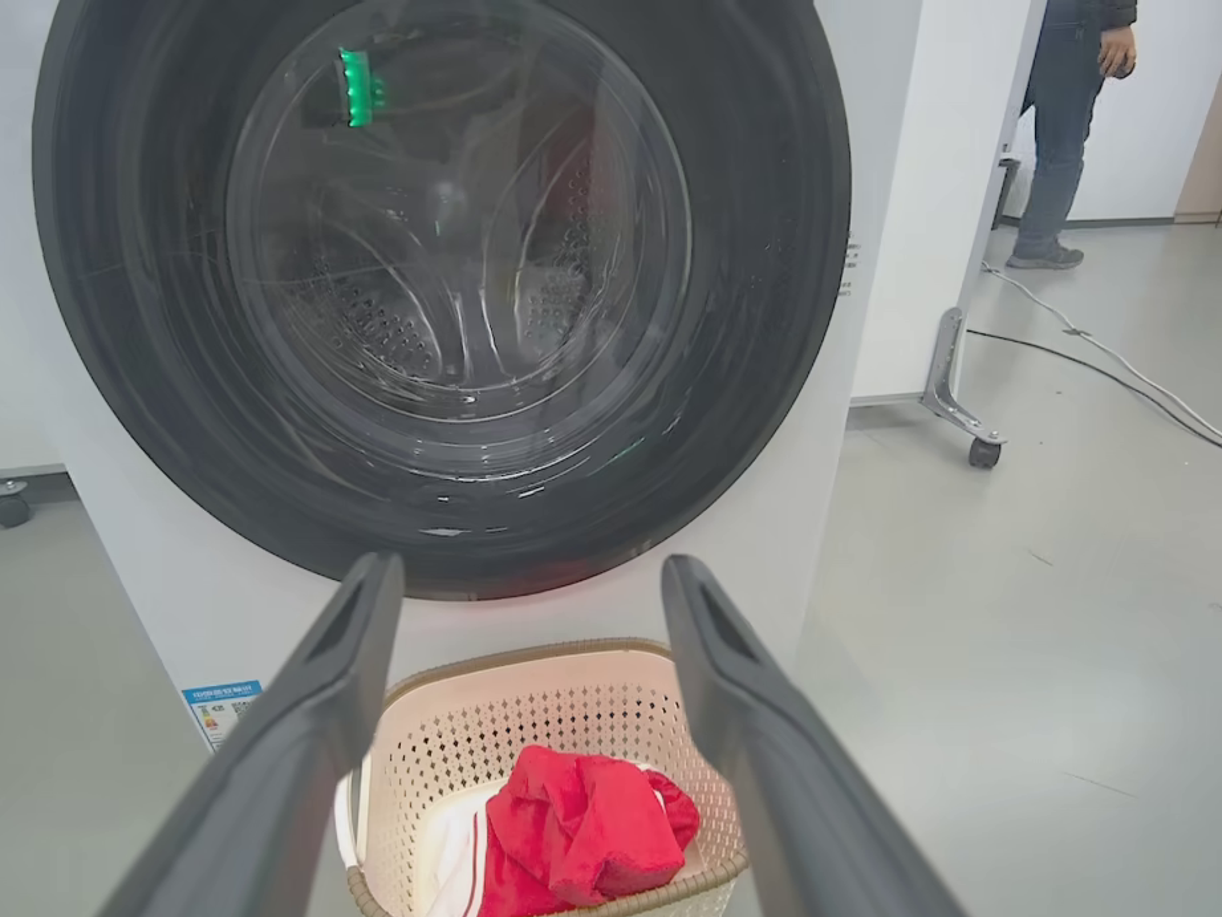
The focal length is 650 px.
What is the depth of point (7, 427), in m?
1.076
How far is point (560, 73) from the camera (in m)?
0.381
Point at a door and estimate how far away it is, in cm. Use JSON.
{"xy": [438, 292], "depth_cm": 45.9}
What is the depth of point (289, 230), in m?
0.410
